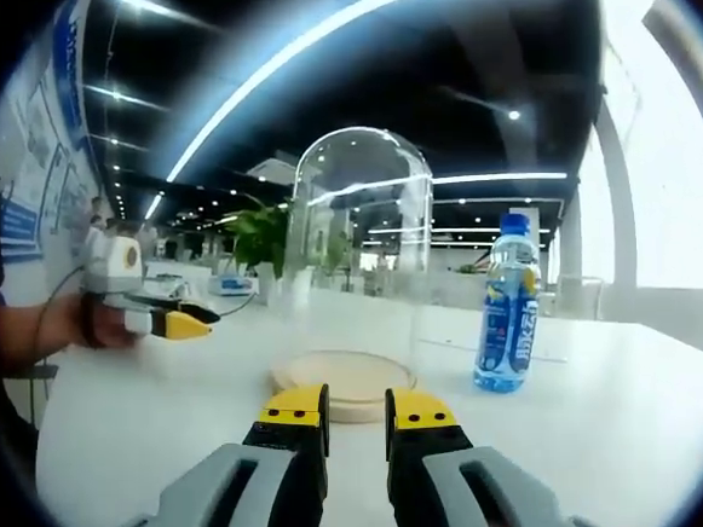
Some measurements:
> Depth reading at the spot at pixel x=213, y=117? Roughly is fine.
about 2.6 metres
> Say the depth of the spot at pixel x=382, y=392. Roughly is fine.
about 0.2 metres
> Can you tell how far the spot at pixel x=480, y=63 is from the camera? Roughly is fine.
about 1.7 metres
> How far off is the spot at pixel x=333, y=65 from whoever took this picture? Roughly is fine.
about 2.1 metres
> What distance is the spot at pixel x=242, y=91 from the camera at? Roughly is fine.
about 2.1 metres
